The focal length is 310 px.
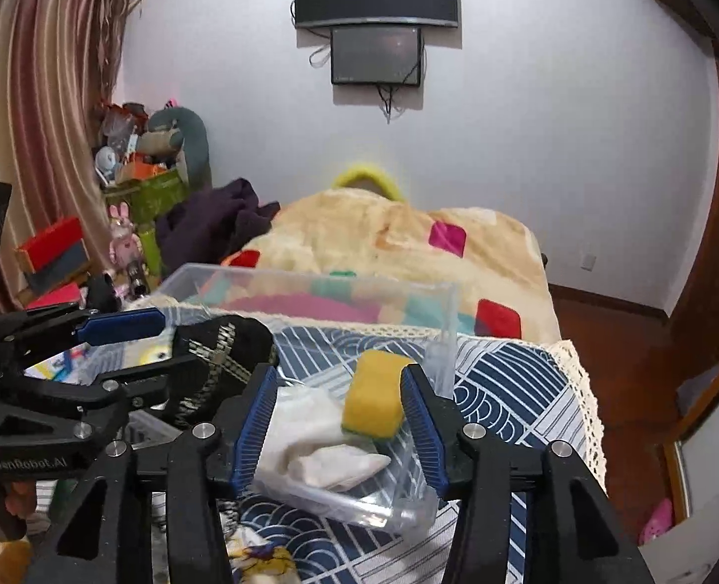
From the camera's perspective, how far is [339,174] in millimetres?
1471

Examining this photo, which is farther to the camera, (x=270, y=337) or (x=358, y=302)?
(x=358, y=302)

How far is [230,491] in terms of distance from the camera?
0.06 metres

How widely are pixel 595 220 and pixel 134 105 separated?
2.69 meters

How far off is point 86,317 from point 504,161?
5.043ft

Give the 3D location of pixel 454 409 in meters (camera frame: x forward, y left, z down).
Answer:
(0.088, -0.030, 0.036)

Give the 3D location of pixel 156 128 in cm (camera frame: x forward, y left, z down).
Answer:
(131.2, 115.6, -96.9)

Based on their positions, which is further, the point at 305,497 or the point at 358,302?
the point at 358,302

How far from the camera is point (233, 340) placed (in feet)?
0.52

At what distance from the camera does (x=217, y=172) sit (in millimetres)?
1575

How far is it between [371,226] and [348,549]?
64.0cm

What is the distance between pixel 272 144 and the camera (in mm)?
1434

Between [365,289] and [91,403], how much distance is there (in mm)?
202

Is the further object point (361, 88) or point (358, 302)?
point (361, 88)

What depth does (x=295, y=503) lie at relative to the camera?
0.15 metres

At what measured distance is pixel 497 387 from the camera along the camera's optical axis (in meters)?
0.21

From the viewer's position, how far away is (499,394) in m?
0.20

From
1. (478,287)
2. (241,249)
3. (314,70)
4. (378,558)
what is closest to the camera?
(378,558)

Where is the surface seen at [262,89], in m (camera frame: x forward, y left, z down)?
(1.267, 0.471, -1.039)

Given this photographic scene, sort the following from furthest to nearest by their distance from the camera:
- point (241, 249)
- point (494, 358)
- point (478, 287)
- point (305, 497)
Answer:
point (241, 249) > point (478, 287) > point (494, 358) > point (305, 497)

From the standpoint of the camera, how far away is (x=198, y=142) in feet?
4.53

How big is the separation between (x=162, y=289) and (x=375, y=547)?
273mm

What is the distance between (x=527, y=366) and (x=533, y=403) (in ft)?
0.14
